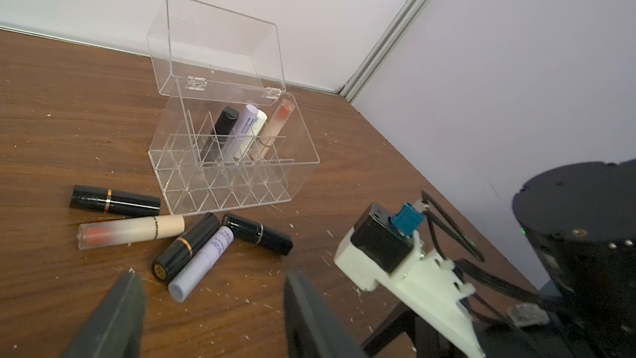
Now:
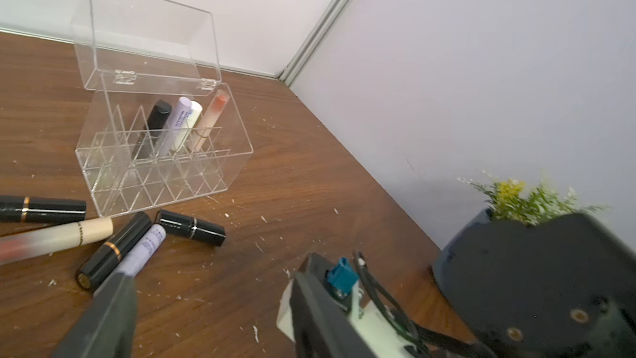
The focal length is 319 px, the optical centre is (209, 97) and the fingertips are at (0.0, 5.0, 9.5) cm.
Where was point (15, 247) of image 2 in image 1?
[100, 233]
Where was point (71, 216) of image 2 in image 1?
[147, 210]
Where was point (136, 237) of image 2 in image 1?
[206, 236]
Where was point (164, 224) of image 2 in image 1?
[232, 226]
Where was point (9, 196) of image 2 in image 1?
[95, 187]
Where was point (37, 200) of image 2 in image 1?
[118, 193]
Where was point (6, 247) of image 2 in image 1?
[92, 233]
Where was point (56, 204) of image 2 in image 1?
[134, 198]
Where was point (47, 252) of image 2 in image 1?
[126, 242]
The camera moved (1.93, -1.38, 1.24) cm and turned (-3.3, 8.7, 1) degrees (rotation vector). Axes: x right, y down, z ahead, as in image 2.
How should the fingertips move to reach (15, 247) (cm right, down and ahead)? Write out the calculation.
Match in image 1: (100, 233)
Lens distortion: small
Without the rotation = (100, 233) rotated by (3.3, -8.7, -1) degrees = (48, 222)
Disparity in x = 48 − 15 = 33 px
Pixels from centre = 48 − 209 = -161 px
Depth = (focal length × move right − pixels from centre × move ahead) / disparity = (319 × 1.93 − (-161) × 1.24) / 33 = (615.67 − (-199.64)) / 33 = 815.31 / 33 = 24.7 cm
Right of the camera ≈ -15.0 cm
Down from the camera ≈ 10.8 cm
From the fingertips = (right, down, depth) − fingertips = (-15.0, 10.8, 24.7) − (0.0, 5.0, 9.5) = (-15.0, 5.8, 15.2) cm
Between the fingers? no
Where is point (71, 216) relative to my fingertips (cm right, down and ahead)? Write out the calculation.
Match in image 1: (147, 210)
Lens distortion: small
Without the rotation = (147, 210) rotated by (3.3, -8.7, -1) degrees = (98, 195)
Disparity in x = 98 − 71 = 27 px
Pixels from centre = 98 − 209 = -111 px
Depth = (focal length × move right − pixels from centre × move ahead) / disparity = (319 × 1.93 − (-111) × 1.24) / 27 = (615.67 − (-137.64)) / 27 = 753.31 / 27 = 27.9 cm
Right of the camera ≈ -12.1 cm
Down from the camera ≈ 9.7 cm
From the fingertips = (right, down, depth) − fingertips = (-12.1, 9.7, 27.9) − (0.0, 5.0, 9.5) = (-12.1, 4.7, 18.4) cm
Between the fingers? no
